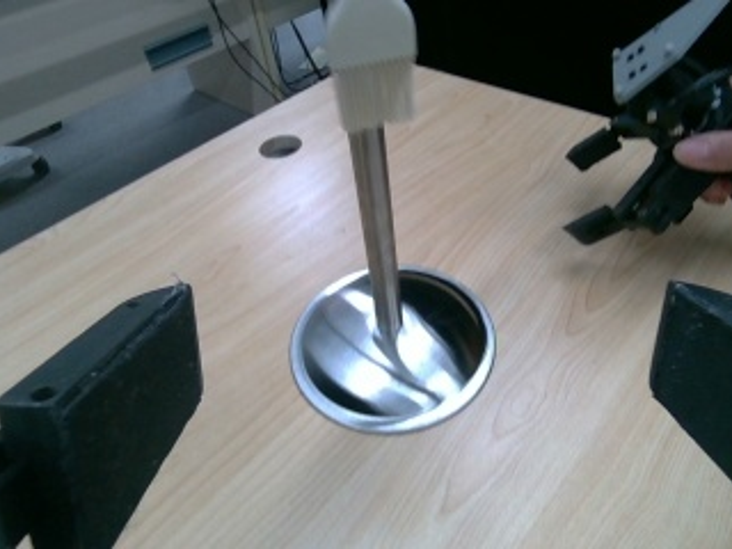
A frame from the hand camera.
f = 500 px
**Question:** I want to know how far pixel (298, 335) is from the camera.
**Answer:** 371 mm.

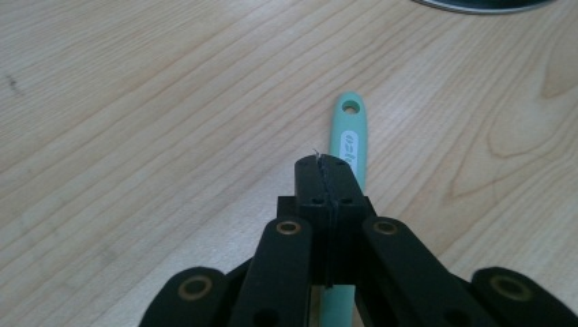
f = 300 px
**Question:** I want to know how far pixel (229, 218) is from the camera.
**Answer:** 116 mm.

